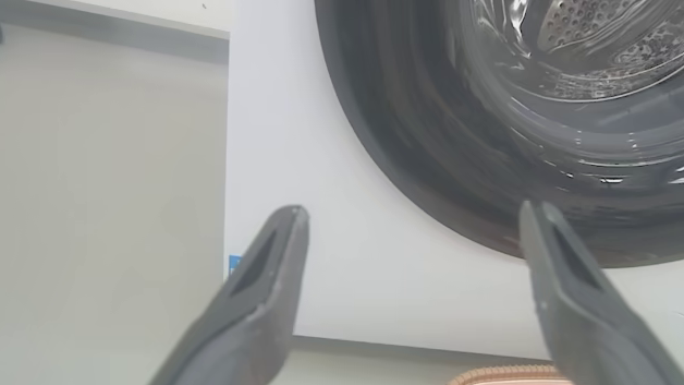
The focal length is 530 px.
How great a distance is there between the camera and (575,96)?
1.408 feet

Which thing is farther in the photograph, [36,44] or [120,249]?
[36,44]

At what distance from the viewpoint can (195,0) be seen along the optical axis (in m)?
1.149

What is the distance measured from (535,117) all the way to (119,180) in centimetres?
66.1

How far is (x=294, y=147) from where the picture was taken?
469mm

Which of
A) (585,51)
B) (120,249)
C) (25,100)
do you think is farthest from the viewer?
(25,100)

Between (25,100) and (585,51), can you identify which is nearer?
(585,51)

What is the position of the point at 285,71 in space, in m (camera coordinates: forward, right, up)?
(0.426, -0.043, 0.094)

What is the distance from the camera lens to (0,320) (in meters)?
0.646

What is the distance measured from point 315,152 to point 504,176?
16.3 cm

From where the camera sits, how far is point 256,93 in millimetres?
442

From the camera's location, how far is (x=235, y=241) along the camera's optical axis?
1.803 ft

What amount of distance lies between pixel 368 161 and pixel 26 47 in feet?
3.263

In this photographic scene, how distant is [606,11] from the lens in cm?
39.1

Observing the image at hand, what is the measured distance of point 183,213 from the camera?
0.827m

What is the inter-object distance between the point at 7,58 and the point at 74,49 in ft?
0.397

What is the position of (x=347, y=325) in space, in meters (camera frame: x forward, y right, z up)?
(0.623, 0.008, -0.154)

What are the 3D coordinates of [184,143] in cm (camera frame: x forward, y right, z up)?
(96.7, -26.7, 8.4)

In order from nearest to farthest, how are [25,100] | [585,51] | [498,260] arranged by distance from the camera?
[585,51] < [498,260] < [25,100]

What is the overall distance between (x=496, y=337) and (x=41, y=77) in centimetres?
95.1

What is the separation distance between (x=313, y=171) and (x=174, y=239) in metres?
0.370

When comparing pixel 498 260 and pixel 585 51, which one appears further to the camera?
pixel 498 260

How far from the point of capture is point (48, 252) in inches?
28.94
